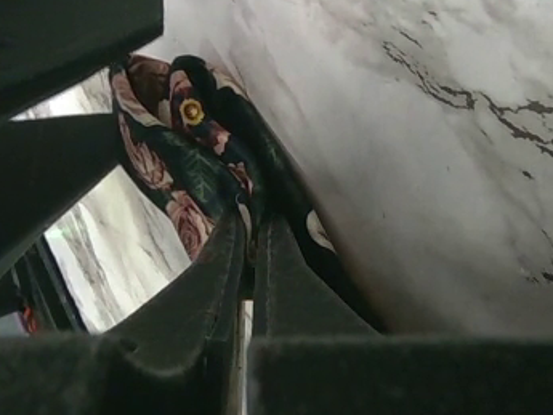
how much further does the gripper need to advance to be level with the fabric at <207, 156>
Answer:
1.1cm
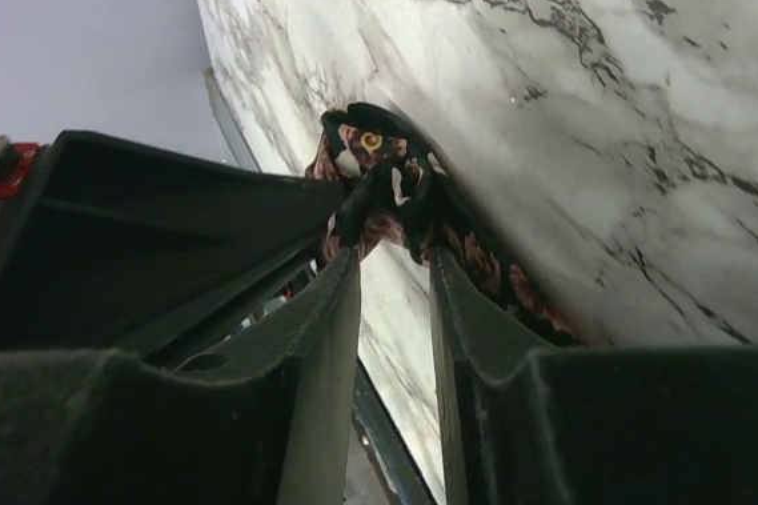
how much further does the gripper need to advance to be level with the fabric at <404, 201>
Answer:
2.3cm
